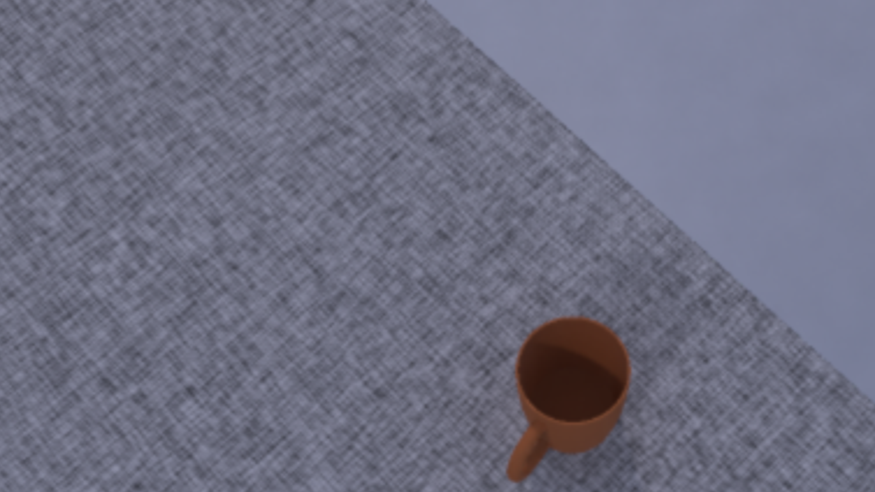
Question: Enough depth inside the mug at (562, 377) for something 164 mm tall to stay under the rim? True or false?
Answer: False.

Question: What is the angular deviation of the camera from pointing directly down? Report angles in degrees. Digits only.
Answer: 26

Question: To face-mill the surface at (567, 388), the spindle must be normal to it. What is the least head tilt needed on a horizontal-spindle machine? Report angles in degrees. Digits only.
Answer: 90

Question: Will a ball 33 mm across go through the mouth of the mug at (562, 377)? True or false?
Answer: True.

